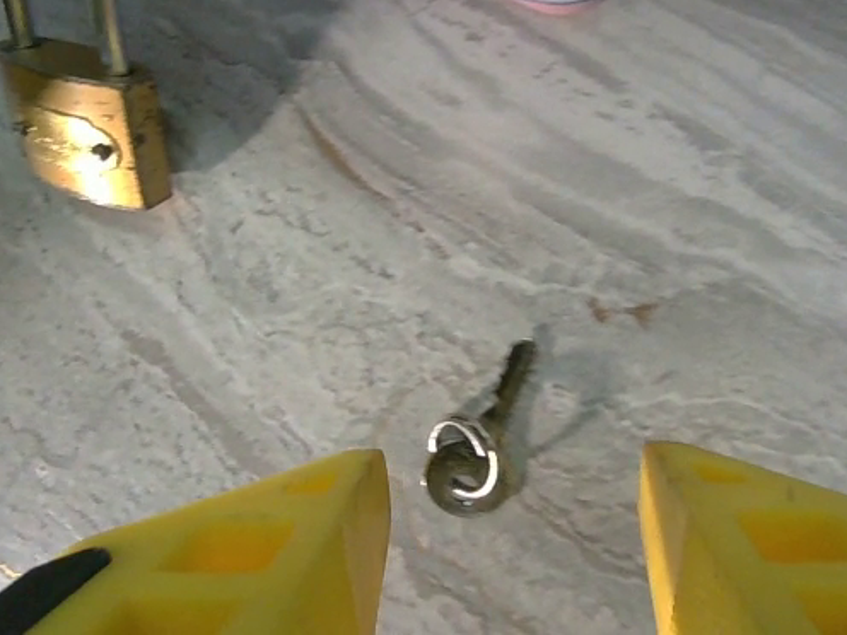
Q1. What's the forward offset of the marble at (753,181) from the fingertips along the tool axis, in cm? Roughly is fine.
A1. 4 cm.

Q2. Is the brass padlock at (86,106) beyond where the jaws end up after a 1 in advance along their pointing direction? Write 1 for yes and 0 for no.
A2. 1

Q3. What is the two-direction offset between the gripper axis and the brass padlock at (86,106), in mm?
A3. Left 74 mm, then up 42 mm.

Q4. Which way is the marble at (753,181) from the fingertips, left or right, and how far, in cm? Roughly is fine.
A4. Right 4 cm.

